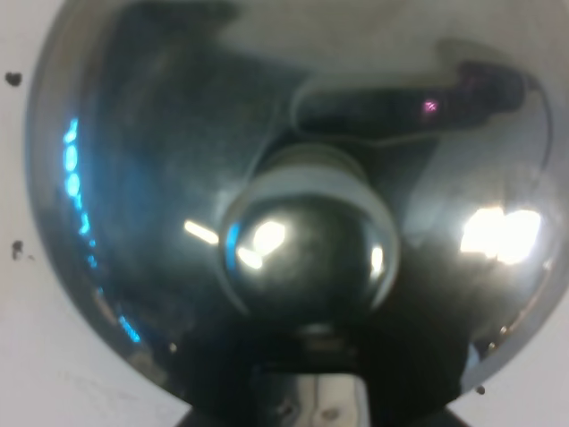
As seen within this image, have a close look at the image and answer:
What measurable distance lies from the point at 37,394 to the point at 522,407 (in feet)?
0.558

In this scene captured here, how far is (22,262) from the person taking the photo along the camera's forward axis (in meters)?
0.187

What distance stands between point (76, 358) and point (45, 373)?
0.014 metres

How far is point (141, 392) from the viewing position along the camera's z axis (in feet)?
0.628

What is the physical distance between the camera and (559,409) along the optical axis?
0.182 m

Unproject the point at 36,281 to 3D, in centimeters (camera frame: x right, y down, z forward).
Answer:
(-8.6, 2.4, 18.8)

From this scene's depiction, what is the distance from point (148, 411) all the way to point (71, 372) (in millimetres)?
31

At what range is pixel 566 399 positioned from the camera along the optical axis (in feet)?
0.594

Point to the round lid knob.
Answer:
(307,254)

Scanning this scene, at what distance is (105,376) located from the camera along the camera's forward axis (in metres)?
0.192

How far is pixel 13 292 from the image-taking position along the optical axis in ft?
0.622

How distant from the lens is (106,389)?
193mm

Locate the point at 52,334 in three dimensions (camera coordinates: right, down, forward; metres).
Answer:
(-0.082, 0.043, 0.191)

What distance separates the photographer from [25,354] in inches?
7.64
